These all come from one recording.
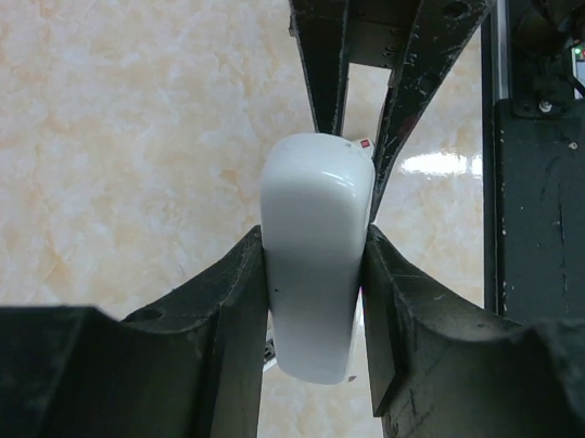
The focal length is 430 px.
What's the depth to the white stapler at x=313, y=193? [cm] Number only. 10
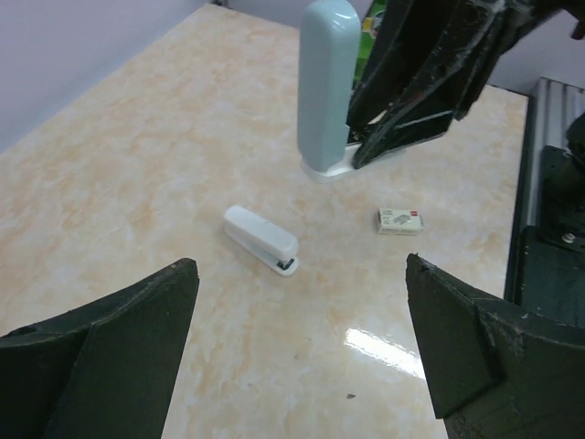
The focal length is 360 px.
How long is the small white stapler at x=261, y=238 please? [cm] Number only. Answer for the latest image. 11
